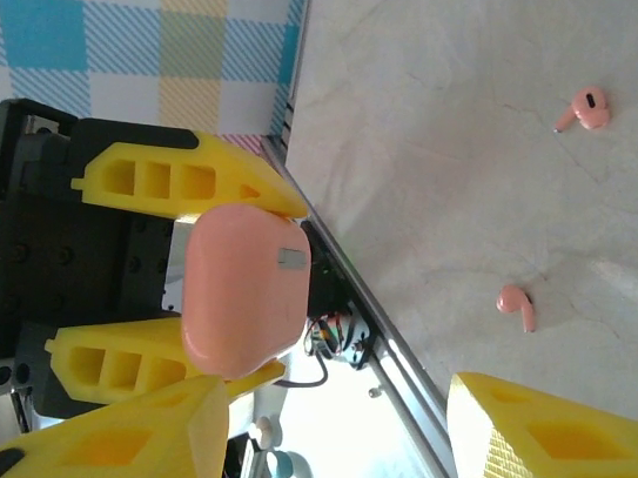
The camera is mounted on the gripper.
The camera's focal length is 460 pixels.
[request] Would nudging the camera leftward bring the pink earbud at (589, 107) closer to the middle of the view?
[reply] no
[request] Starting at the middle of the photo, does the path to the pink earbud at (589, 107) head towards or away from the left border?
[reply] away from
